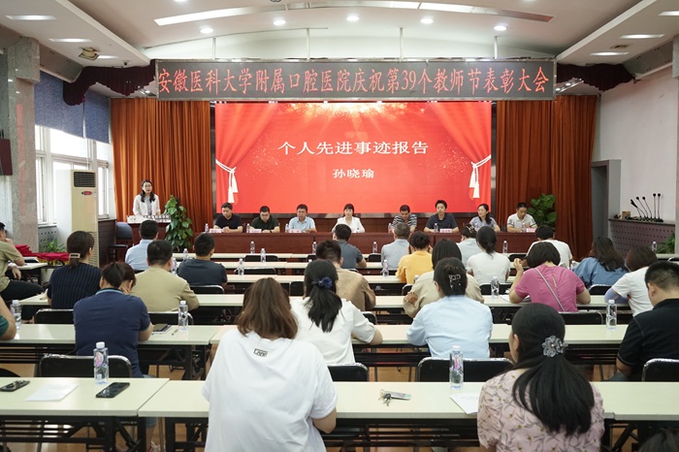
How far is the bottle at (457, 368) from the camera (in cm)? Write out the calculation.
Edges: (456, 346), (456, 390)
Physical size across the view: about 19.4 cm
Size in pixels = 390 - 346 = 44 px
Focal length: about 570 px
Depth = focal length * physical size / size in pixels = 570 * 19.4 / 44 = 251.3 cm
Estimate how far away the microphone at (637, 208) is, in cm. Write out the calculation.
Edges: (630, 199), (641, 216)
Physical size across the view: about 34.9 cm
Size in pixels = sqrt((641 - 630)^2 + (216 - 199)^2) = 20 px
Depth = focal length * physical size / size in pixels = 570 * 34.9 / 20 = 994.6 cm
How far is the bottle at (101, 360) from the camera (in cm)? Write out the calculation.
Edges: (101, 341), (101, 384)
Physical size across the view: about 18.7 cm
Size in pixels = 384 - 341 = 43 px
Depth = focal length * physical size / size in pixels = 570 * 18.7 / 43 = 247.9 cm
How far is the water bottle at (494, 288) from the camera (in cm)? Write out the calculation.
Edges: (494, 276), (494, 297)
Physical size across the view: about 17.4 cm
Size in pixels = 297 - 276 = 21 px
Depth = focal length * physical size / size in pixels = 570 * 17.4 / 21 = 472.3 cm
